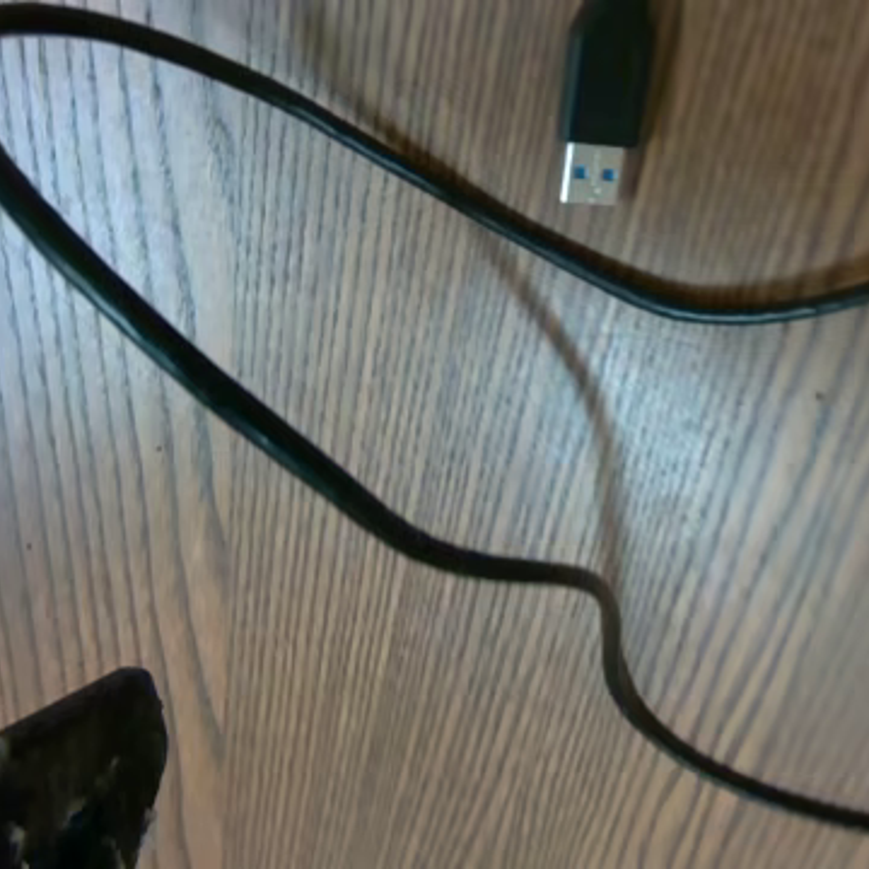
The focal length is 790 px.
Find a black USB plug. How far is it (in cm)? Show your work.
Pixel: (602, 148)
Edge pixels: (566, 98), (642, 105)
Span in the image = √((642 - 566)² + (105 - 98)²) = 76 px
True span ≈ 1.5 cm
Depth = focal length · true span / span in the image = 790 · 1.5 / 76 = 15.6 cm
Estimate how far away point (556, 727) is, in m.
0.24
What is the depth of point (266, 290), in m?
0.19
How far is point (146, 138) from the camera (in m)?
0.18
